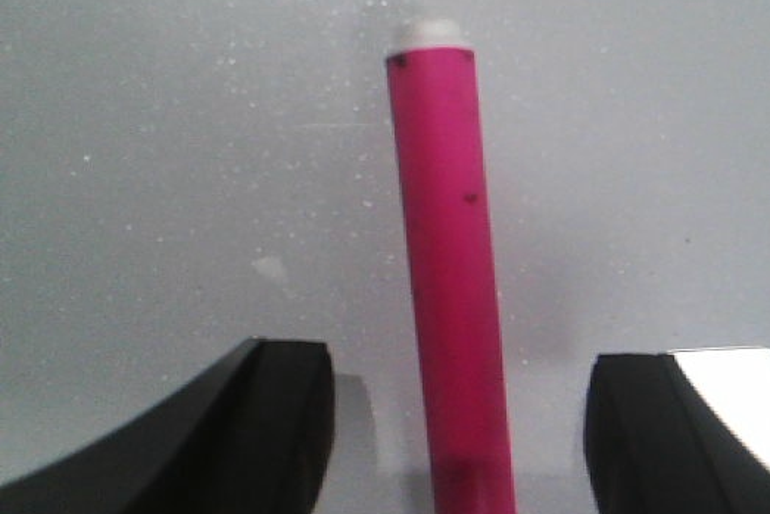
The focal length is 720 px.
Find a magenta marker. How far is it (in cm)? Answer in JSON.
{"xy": [433, 84], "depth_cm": 12.1}
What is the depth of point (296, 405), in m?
0.09
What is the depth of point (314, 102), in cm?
13.5
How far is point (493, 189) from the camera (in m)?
0.14
